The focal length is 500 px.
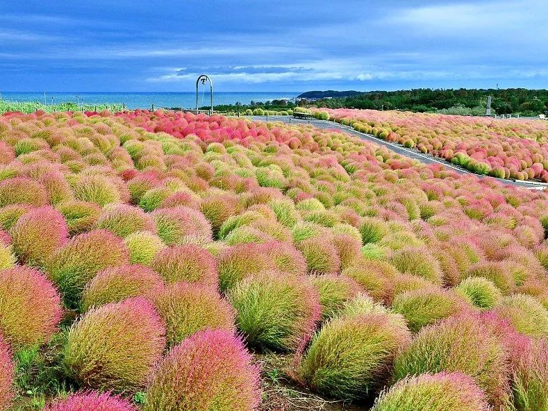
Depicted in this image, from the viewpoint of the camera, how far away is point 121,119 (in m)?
14.6

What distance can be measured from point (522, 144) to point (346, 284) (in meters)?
25.2

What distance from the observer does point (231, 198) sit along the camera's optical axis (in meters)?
7.85

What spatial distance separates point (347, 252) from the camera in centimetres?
608

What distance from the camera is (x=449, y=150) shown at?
2296 cm

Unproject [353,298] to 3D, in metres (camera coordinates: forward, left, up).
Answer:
(4.56, -0.72, -0.84)

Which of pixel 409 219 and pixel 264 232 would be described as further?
pixel 409 219

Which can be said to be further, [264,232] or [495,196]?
[495,196]

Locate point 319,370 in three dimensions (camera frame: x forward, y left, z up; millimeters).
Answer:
(3478, -312, -1141)

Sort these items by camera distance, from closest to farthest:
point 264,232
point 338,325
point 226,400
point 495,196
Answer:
point 226,400 → point 338,325 → point 264,232 → point 495,196

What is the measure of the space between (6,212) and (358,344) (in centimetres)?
389

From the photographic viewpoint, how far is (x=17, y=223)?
4.75 metres

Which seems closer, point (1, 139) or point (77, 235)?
point (77, 235)

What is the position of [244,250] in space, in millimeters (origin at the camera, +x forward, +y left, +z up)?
(4881, 289, -441)

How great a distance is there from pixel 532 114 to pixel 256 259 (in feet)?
178

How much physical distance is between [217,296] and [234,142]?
10.5 meters

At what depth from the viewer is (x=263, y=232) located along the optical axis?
6.05 metres

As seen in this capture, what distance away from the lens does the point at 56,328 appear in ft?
11.8

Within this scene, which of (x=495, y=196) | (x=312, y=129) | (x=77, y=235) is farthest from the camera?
(x=312, y=129)

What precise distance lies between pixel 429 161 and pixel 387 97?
4637cm

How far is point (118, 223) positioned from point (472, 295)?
4169 millimetres

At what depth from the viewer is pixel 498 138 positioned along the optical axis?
93.7 feet

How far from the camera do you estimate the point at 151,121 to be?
50.3 ft
